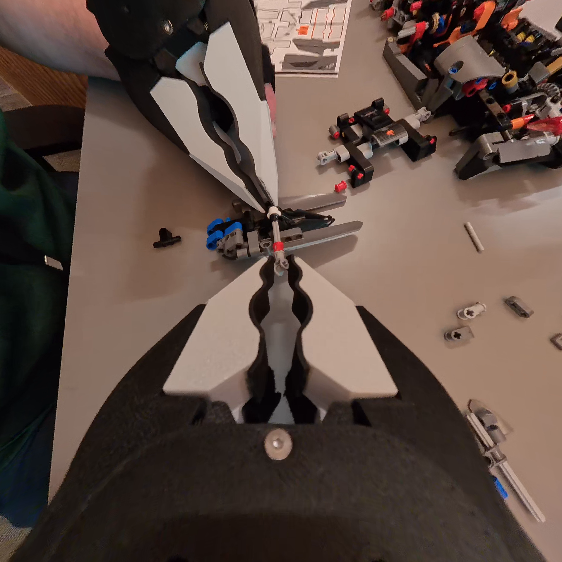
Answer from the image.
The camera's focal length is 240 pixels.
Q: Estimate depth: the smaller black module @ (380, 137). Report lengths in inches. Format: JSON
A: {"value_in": 7.3}
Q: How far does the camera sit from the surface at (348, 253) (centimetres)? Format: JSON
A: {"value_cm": 18.7}
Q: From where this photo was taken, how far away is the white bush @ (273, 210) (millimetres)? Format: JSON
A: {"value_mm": 169}
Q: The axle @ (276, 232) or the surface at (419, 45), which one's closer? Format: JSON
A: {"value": "axle @ (276, 232)"}
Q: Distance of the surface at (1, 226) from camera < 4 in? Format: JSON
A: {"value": false}
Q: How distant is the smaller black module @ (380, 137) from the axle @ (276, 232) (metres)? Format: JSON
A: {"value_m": 0.119}
